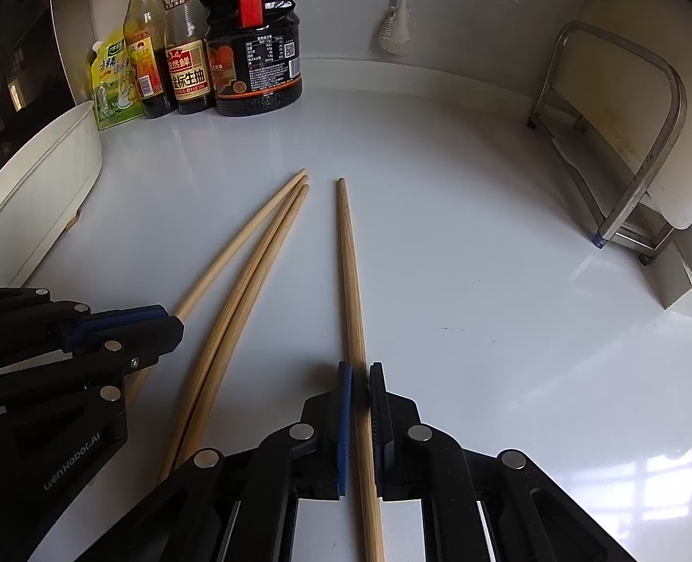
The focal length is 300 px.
Input: How far from pixel (537, 292) is pixel (286, 364)?
[A] 5.8in
[B] 12.1in
Output: A
Input: What's the distance between pixel (567, 188) and pixel (447, 294)?
[A] 15.8in
[B] 7.9in
[C] 4.0in
[D] 2.0in
Output: B
Input: Pixel (537, 292) closer than 4in to the lens?
[A] No
[B] Yes
Output: A
Input: Pixel (108, 362) or pixel (286, 364), farther from camera?
[A] pixel (108, 362)
[B] pixel (286, 364)
Output: B
Input: Quick one: pixel (180, 325) or pixel (567, 188), which is farther out from the camera?
[A] pixel (180, 325)
[B] pixel (567, 188)
Output: B
Input: Pixel (405, 181) further away than pixel (447, 294)?
[A] Yes
[B] No
Output: A
